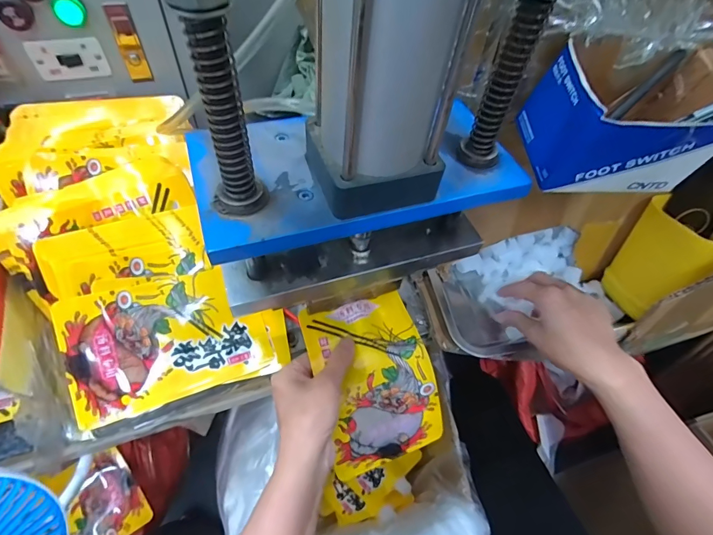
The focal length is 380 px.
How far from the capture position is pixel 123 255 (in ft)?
1.216

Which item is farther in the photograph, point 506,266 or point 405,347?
point 506,266

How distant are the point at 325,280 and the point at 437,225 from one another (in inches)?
4.83

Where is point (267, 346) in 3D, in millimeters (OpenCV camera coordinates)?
(-94, 84, 402)

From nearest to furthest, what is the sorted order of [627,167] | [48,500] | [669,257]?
[627,167] → [48,500] → [669,257]

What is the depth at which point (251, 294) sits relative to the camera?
30.6 cm

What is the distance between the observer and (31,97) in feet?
1.506

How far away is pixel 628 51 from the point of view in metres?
0.293

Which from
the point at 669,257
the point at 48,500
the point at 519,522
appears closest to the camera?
the point at 48,500

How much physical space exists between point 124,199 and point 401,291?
0.334m

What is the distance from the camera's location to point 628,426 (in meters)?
0.327

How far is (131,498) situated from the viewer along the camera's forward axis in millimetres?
503

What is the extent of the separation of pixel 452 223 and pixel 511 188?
0.095m

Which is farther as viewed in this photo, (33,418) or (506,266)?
(506,266)

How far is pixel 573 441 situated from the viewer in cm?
91.6

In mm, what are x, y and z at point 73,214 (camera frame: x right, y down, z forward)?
(-272, -51, 365)

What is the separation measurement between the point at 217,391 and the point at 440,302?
269 millimetres

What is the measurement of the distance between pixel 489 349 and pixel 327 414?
0.743 ft

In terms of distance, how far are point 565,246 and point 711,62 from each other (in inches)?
9.30

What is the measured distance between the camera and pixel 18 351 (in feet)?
1.134

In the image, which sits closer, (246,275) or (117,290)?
(246,275)

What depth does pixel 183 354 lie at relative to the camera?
1.251 feet

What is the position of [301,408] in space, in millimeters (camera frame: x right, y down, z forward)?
(-45, 117, 315)
